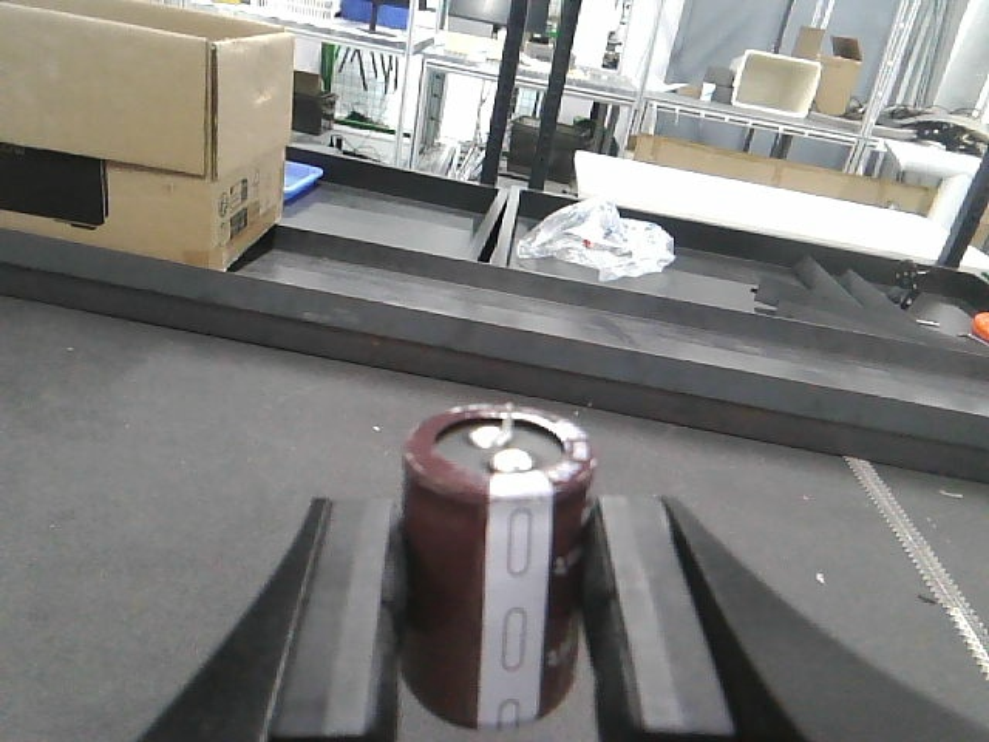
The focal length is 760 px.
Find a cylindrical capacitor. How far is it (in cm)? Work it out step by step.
Pixel: (496, 475)
Edge pixels: (408, 566), (578, 566)
Span in pixels = 578 − 408 = 170 px
Real span ≈ 2.4 cm
Depth = focal length × real span ÷ span in pixels = 760 × 2.4 ÷ 170 = 10.7 cm
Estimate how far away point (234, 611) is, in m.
0.497
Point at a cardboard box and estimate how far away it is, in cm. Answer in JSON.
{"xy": [146, 122], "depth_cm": 75.5}
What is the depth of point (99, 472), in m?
0.596
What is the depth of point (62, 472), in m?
0.591
